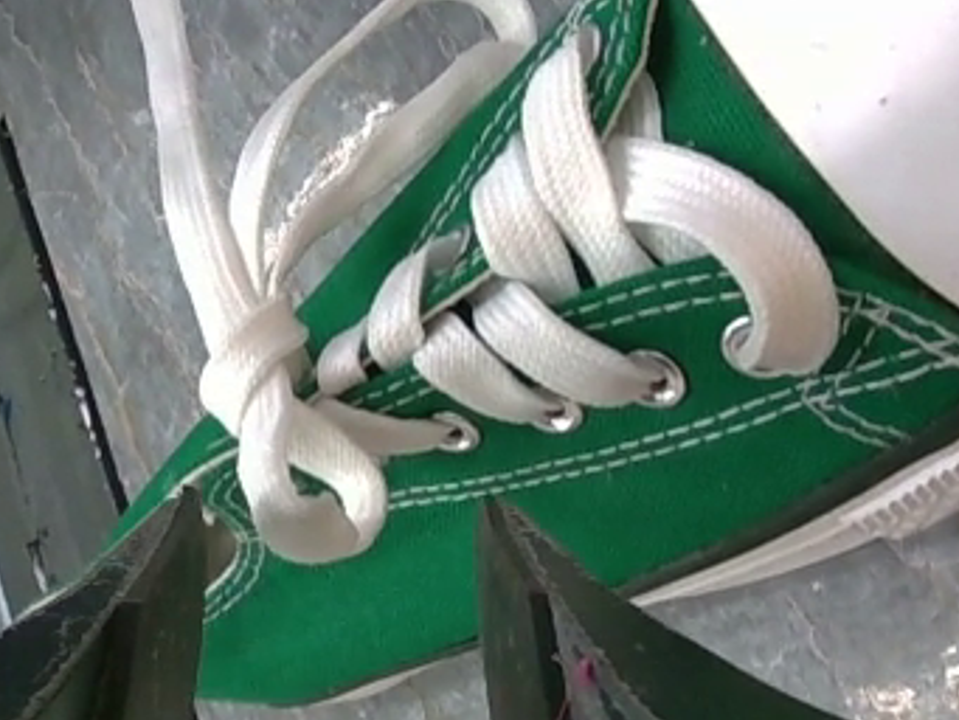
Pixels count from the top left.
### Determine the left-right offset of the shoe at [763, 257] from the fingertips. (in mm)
Estimate: 50 millimeters right.

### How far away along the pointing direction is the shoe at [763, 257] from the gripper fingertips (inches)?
Close to 0.5 inches.

